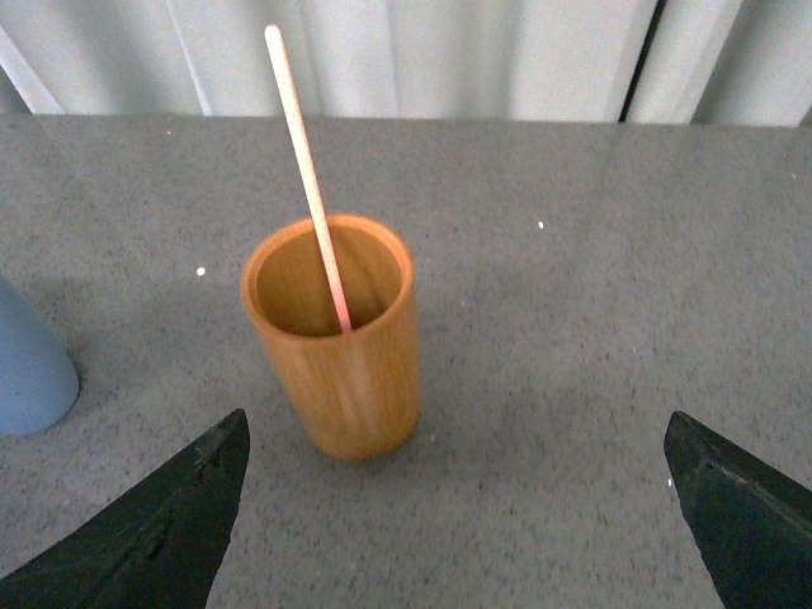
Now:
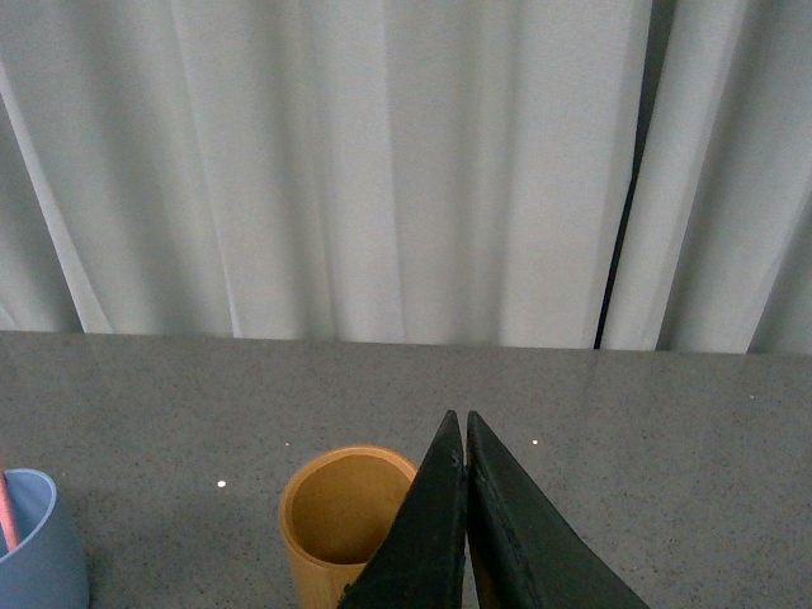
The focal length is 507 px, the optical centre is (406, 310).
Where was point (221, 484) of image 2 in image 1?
[200, 271]
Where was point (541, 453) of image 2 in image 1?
[546, 236]
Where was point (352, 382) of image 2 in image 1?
[339, 163]
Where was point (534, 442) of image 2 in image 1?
[540, 224]
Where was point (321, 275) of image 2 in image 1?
[297, 33]
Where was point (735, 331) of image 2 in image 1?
[787, 102]
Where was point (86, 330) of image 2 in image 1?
[34, 111]
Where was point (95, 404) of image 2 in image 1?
[57, 192]
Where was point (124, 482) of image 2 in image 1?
[99, 271]
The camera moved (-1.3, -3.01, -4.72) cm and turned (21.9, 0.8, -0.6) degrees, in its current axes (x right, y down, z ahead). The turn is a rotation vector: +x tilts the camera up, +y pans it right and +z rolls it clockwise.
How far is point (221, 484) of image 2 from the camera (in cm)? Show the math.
Same point in image 1: (200, 271)
Lens distortion: small
With the camera's turn undone = (200, 271) rotated by (-21.9, -0.8, 0.6) degrees = (182, 468)
Parallax in x = 182 − 221 = -39 px
Pixels from centre = 182 − 406 = -224 px
Depth = (focal length × move right − pixels from centre × move ahead) / parallax = (507 × (-1.3) − (-224) × (-4.72)) / (-39) = (-659.1 − 1057.28) / (-39) = -1716.38 / (-39) = 44.0 cm
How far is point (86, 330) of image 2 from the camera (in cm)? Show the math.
Same point in image 1: (34, 111)
Lens distortion: small
With the camera's turn undone = (34, 111) rotated by (-21.9, -0.8, 0.6) degrees = (51, 310)
Parallax in x = 51 − 86 = -35 px
Pixels from centre = 51 − 406 = -355 px
Depth = (focal length × move right − pixels from centre × move ahead) / parallax = (507 × (-1.3) − (-355) × (-4.72)) / (-35) = (-659.1 − 1675.6) / (-35) = -2334.7 / (-35) = 66.7 cm
